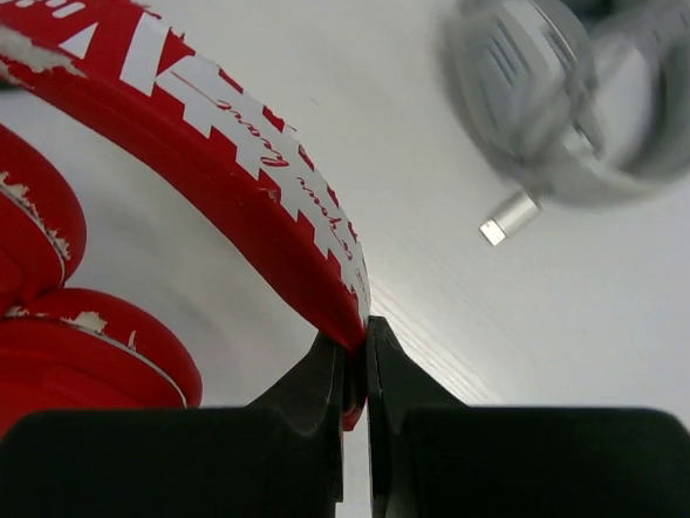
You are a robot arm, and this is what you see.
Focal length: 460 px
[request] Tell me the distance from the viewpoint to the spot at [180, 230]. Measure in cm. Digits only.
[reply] 34.6
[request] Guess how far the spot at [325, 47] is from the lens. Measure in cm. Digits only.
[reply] 36.5
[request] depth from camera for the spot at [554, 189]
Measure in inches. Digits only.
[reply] 14.2
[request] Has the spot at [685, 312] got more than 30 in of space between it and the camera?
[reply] Nope
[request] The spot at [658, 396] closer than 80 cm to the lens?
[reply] Yep
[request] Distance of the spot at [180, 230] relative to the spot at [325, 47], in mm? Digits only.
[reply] 181
